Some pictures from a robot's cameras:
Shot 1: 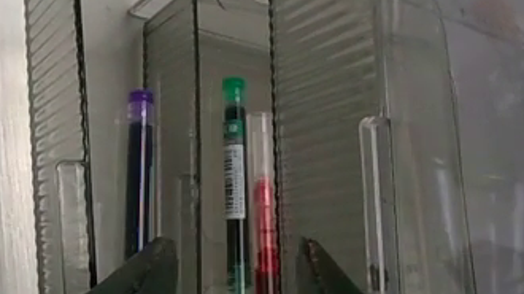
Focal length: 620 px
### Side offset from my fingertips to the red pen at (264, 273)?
7 mm to the right, approximately.

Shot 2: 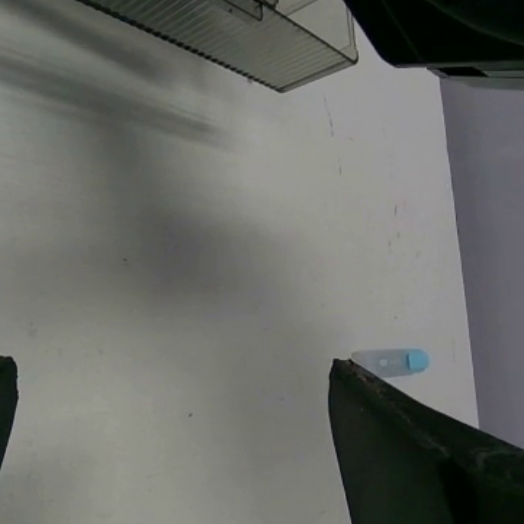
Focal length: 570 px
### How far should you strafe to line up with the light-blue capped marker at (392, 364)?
I'd say 184 mm to the right.

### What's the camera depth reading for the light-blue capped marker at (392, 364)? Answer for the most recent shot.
Roughly 504 mm.

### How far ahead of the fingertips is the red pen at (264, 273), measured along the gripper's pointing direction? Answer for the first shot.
Estimated 44 mm.

